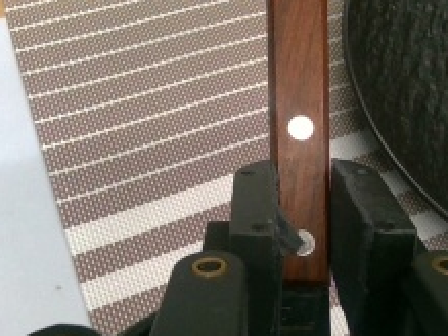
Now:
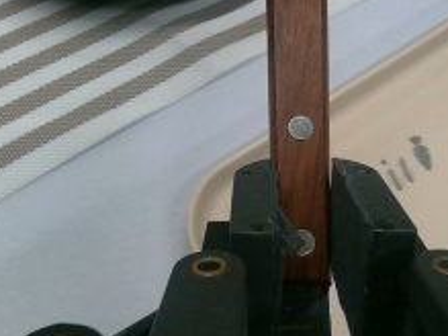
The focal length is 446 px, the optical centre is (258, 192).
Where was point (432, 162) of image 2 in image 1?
out of view
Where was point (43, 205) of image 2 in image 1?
out of view
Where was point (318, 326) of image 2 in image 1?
on the gripper
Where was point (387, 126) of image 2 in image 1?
out of view
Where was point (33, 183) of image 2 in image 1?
out of view
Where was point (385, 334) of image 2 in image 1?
on the gripper
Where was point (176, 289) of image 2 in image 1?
on the gripper
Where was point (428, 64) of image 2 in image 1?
out of view
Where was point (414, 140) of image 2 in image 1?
out of view
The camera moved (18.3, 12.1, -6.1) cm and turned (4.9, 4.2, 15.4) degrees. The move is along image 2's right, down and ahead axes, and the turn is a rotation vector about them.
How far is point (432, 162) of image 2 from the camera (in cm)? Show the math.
Same point in image 1: out of view, so can't triangulate
Estimated depth ≈ 22.7 cm
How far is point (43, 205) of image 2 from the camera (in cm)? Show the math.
Same point in image 1: out of view, so can't triangulate
Estimated depth ≈ 20.6 cm
